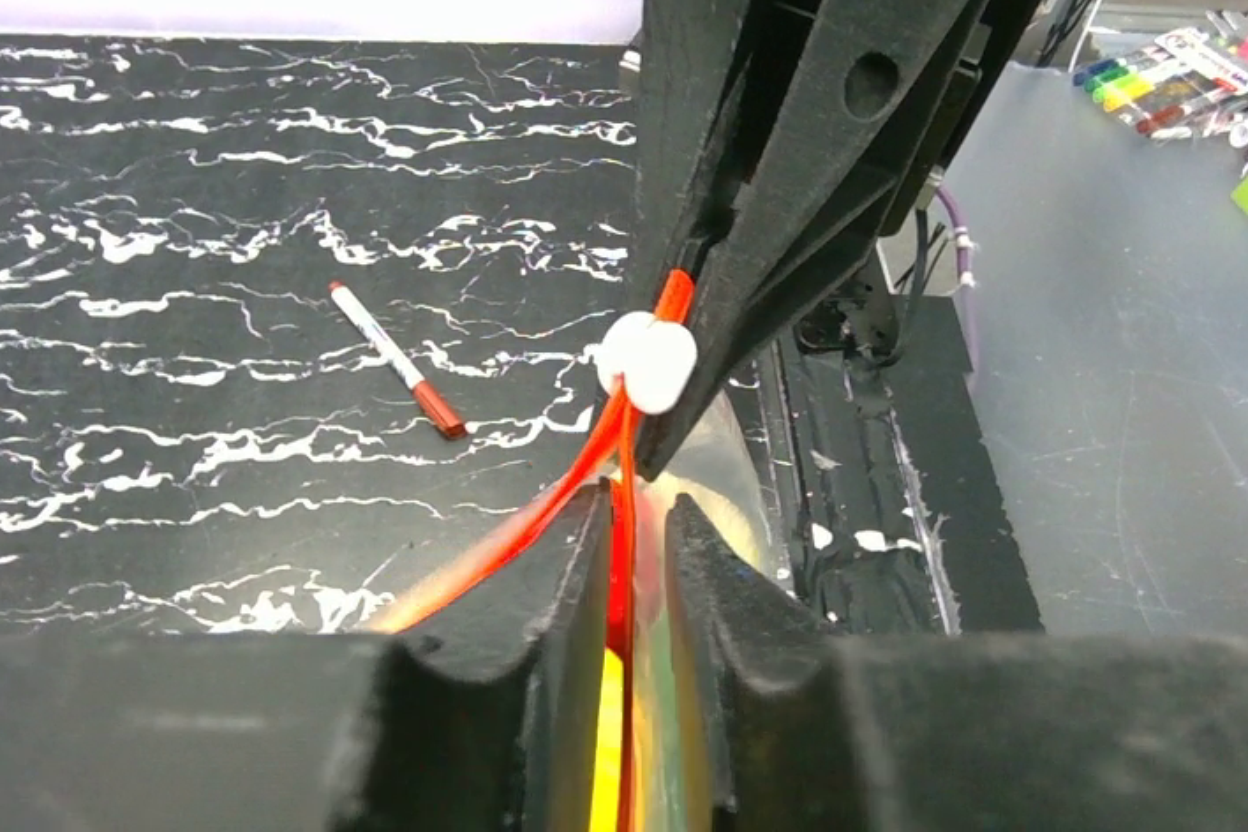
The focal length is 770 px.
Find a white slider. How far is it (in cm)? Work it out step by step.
Location: (649, 362)
Edge pixels: (607, 335), (687, 384)
Size in the image = √((687 − 607)² + (384 − 335)²) = 94 px
Real size ≈ 1.7 cm
Depth = focal length × real size / size in the image = 770 × 1.7 / 94 = 13.9 cm
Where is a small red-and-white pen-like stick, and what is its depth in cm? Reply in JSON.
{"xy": [397, 362], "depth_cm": 46.5}
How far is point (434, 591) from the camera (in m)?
0.39
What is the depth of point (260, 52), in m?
0.62
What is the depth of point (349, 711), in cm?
3.3
